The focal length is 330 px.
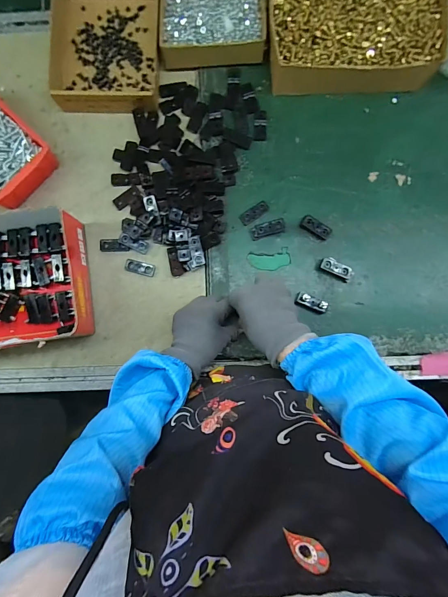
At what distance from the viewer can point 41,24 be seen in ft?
1.972

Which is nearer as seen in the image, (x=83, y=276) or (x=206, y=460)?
(x=206, y=460)

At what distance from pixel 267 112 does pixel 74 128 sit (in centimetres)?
34.9

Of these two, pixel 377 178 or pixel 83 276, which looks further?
pixel 377 178

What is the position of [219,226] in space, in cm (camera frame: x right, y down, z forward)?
(-0.8, -12.1, 54.6)

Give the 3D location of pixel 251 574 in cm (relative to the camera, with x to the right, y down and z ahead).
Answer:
(1.4, 14.3, 17.1)

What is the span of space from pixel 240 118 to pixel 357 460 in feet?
1.785

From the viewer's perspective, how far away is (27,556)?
9.79 inches

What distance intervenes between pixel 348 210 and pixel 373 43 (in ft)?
0.829

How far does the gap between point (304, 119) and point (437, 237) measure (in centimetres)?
30.3

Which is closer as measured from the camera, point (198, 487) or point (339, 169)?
point (198, 487)

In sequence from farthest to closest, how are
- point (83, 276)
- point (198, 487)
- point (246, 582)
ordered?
point (83, 276)
point (198, 487)
point (246, 582)

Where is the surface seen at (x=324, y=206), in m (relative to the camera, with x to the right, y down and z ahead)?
(0.169, -0.158, 0.568)

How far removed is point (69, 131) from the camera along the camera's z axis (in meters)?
0.584

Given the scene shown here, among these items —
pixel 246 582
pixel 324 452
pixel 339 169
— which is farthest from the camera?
pixel 339 169

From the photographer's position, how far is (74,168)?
575 mm

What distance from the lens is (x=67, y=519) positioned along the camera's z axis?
27.4 cm

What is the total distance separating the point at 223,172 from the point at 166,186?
10.0cm

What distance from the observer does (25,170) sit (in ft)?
1.717

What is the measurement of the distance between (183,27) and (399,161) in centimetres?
43.6

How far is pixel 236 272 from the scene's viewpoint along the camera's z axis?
556 mm

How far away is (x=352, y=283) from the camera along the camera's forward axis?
560 millimetres

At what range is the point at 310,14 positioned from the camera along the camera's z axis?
525 mm
